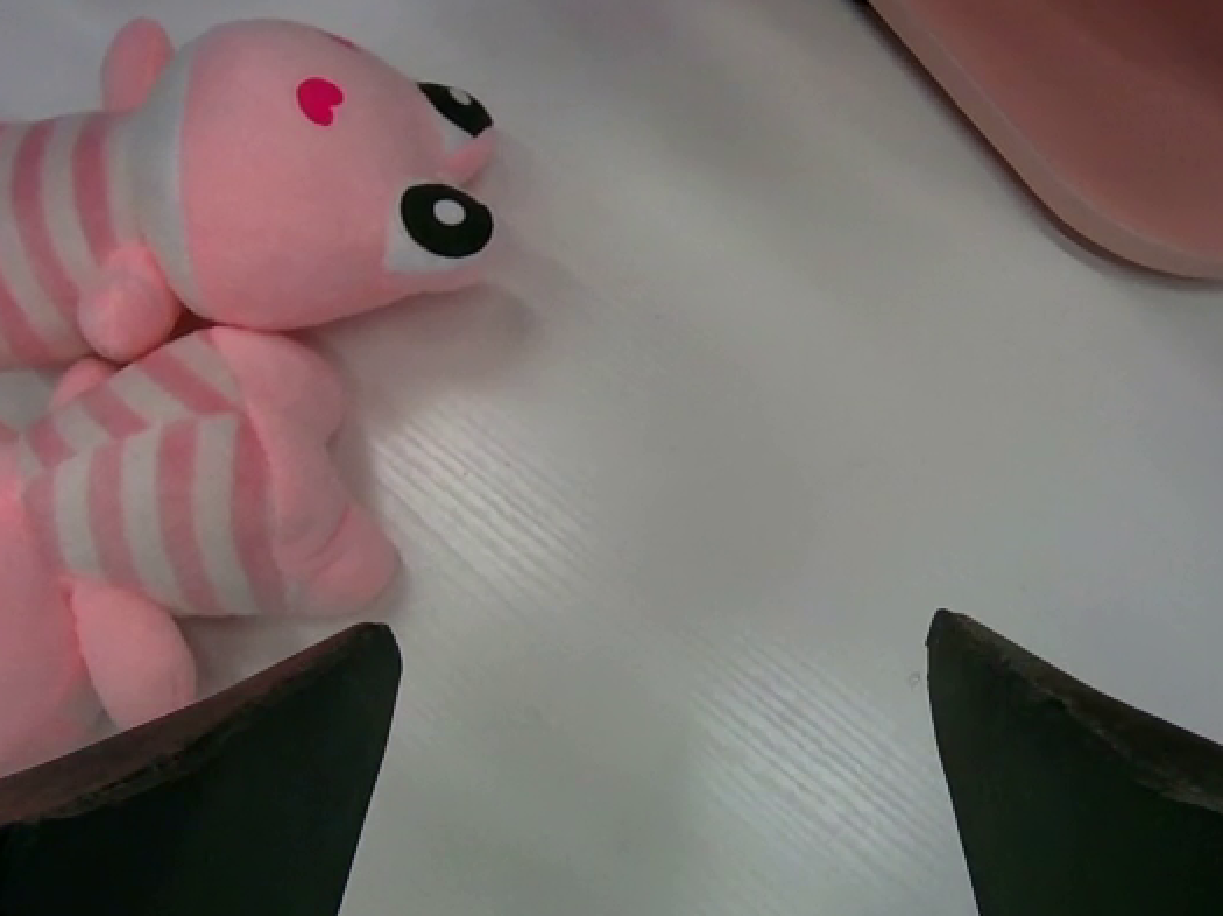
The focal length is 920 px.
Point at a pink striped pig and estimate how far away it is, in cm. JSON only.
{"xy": [259, 180], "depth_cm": 26.6}
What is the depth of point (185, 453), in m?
0.254
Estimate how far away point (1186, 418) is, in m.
0.366
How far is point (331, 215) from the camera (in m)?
0.276
